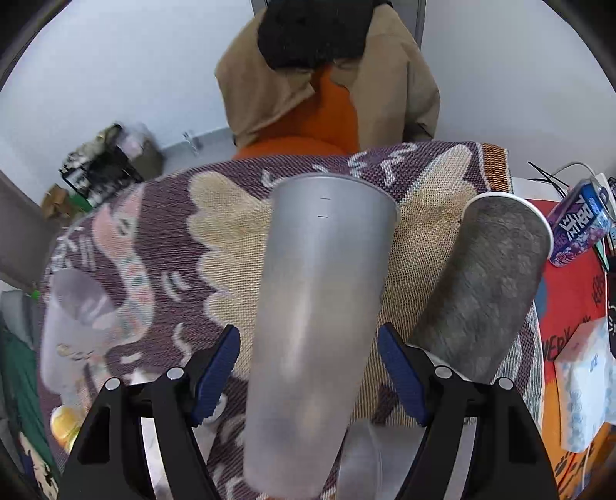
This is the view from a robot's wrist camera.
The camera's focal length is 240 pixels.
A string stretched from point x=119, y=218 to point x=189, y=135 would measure 57.3 inches.
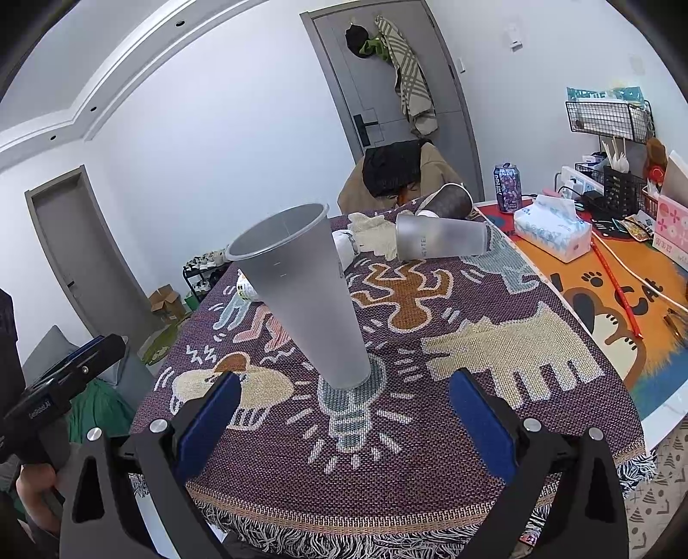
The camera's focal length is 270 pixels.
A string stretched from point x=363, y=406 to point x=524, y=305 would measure 9.3 inches.
